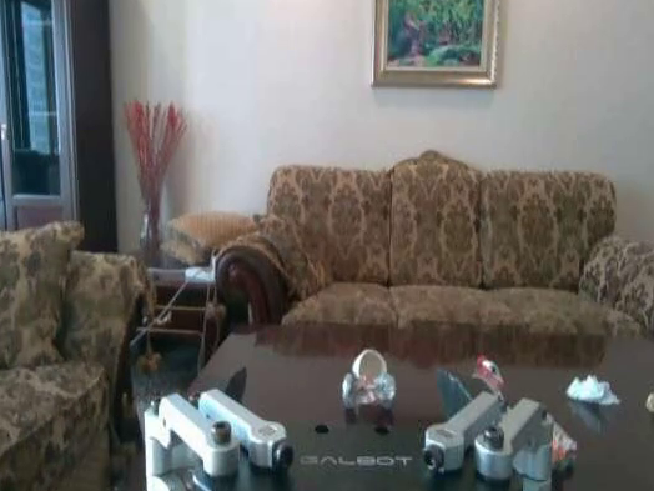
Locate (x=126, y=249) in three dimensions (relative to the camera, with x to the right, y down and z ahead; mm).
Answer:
(-1466, 20, 2929)

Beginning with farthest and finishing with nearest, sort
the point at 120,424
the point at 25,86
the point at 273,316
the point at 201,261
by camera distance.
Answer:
the point at 25,86, the point at 201,261, the point at 273,316, the point at 120,424

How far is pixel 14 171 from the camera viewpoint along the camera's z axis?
254.1 centimetres

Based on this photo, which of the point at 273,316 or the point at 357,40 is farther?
the point at 357,40

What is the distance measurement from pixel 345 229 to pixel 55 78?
6.353 ft

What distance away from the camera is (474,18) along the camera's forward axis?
2.694 metres

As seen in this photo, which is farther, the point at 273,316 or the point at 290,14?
the point at 290,14

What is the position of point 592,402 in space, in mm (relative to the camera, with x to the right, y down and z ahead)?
(647, 288, 992)

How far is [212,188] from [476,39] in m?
1.961

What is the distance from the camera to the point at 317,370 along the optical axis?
114.6 cm

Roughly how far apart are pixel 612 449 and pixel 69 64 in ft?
9.625

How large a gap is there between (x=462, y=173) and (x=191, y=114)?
1.868 metres

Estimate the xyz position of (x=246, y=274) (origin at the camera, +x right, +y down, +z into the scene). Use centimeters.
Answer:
(-38.6, 10.2, 192.8)

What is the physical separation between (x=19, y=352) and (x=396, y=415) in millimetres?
1190

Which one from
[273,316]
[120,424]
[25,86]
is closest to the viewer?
[120,424]

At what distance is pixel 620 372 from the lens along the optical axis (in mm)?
1165

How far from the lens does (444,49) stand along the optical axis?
2.733m

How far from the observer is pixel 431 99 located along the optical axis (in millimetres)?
2769

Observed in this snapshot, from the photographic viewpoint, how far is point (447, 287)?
233.5cm

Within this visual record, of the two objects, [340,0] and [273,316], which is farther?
[340,0]

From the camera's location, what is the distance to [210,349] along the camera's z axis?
2.023 metres

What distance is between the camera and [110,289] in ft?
4.767

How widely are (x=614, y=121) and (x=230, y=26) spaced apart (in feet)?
8.657
